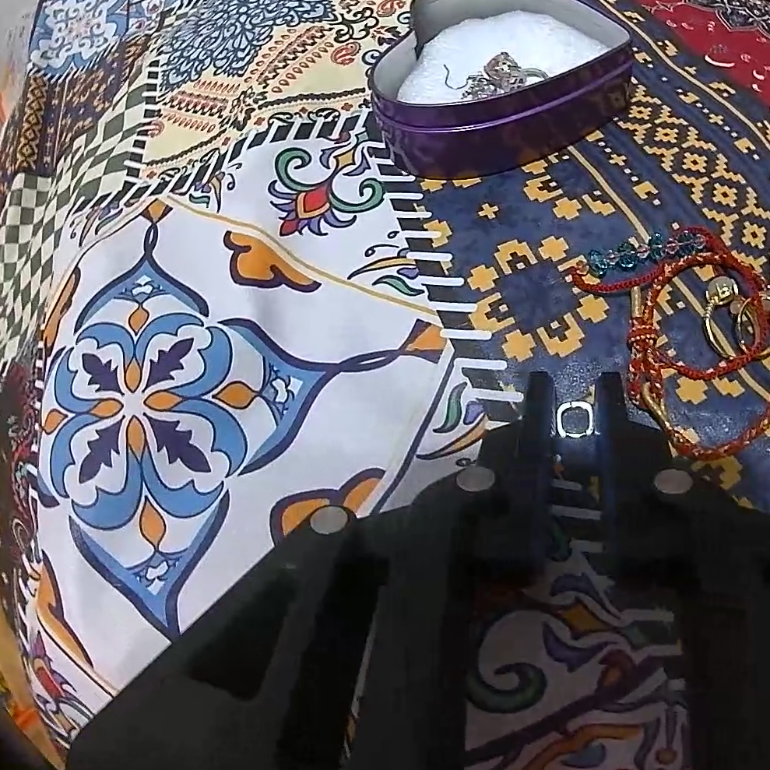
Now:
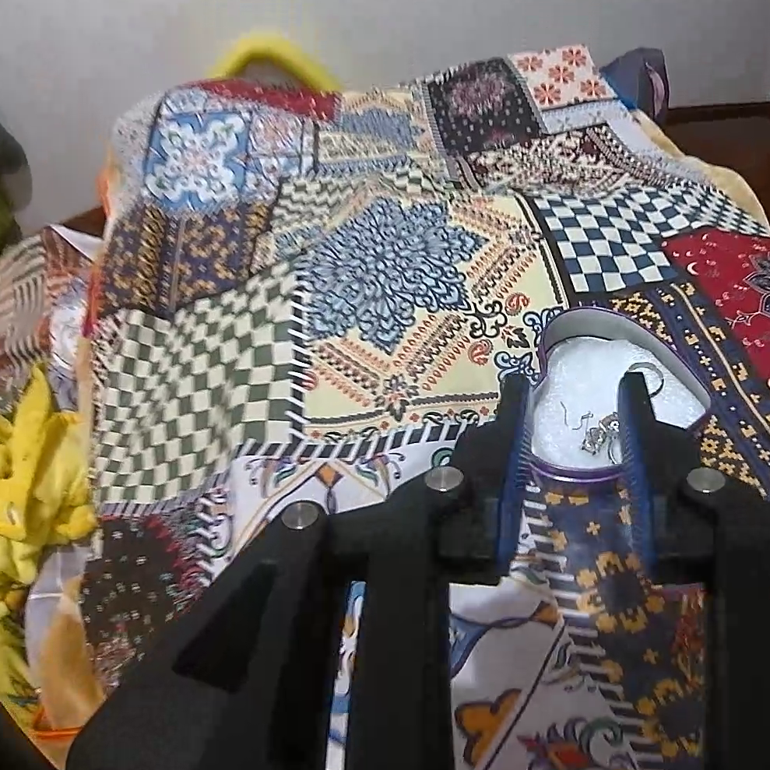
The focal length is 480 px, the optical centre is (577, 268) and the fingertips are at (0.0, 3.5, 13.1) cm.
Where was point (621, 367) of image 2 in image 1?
[513, 31]
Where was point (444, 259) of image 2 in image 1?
out of view
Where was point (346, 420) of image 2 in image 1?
[187, 152]
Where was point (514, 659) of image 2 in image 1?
[376, 417]
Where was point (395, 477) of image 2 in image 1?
[229, 188]
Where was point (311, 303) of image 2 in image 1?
[168, 62]
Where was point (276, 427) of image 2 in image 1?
[110, 178]
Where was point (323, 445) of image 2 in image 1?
[157, 183]
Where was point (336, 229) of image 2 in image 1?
[202, 1]
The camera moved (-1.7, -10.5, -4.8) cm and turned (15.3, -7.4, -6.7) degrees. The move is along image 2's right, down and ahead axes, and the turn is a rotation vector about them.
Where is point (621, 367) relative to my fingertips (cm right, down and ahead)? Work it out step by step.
In image 1: (513, 31)
Lens distortion: too large to triangulate
Depth by eye ~ 25.8 cm
Right of the camera = (x - centre x) * depth / focal length = (621 - 577) * 25.8 / 480 = 2.4 cm
Down from the camera = (y - centre y) * depth / focal length = (367 - 268) * 25.8 / 480 = 5.3 cm
Offset = (right, down, depth) - fingertips = (2.4, 5.3, 25.8) - (0.0, 3.5, 13.1) = (2.4, 1.8, 12.7) cm
Is that point where the fingertips would close? no
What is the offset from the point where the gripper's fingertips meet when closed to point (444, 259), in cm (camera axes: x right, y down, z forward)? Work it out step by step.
In image 1: out of view, so can't triangulate
Depth by eye ~ 30.4 cm
Right of the camera ~ -8.7 cm
Down from the camera ~ -0.6 cm
Offset = (right, down, depth) - fingertips = (-8.7, -0.6, 30.4) - (0.0, 3.5, 13.1) = (-8.7, -4.1, 17.3) cm
Is that point where the fingertips would close? no
